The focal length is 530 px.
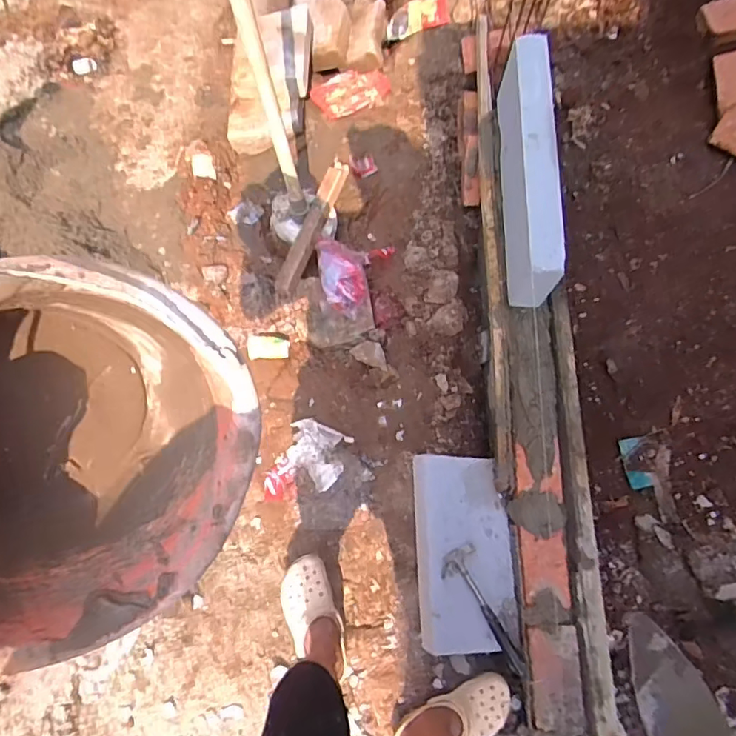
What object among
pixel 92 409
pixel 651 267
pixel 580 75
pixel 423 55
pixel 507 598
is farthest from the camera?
pixel 423 55

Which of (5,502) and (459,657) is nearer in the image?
(5,502)

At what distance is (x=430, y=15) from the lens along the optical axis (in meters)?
1.52

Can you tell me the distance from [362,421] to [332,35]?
1092 mm

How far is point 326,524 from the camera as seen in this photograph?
4.090 feet

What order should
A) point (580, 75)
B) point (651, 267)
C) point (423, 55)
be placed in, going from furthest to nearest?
point (423, 55) → point (580, 75) → point (651, 267)

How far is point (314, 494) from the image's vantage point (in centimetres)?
126.2

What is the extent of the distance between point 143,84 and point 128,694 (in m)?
1.54

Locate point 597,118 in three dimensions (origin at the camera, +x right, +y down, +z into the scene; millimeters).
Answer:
(582, -635, 1340)

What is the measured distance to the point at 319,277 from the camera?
127.8cm

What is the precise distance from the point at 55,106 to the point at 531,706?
1.84 meters

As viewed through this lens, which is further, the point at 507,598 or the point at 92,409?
the point at 507,598

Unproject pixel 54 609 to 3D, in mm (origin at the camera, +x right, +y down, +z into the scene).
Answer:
(-219, 169, 368)

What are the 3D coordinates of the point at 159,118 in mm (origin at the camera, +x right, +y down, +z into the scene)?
(-578, -692, 1462)

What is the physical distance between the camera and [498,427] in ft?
3.88

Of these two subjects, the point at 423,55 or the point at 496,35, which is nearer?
the point at 496,35

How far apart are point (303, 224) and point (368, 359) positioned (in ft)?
1.20

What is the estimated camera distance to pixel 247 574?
1194 mm

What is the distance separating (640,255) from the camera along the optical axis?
123.7 cm

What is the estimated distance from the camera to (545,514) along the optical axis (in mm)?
1131

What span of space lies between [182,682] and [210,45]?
1636mm

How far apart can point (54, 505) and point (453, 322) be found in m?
0.97

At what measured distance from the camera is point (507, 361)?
3.965 feet
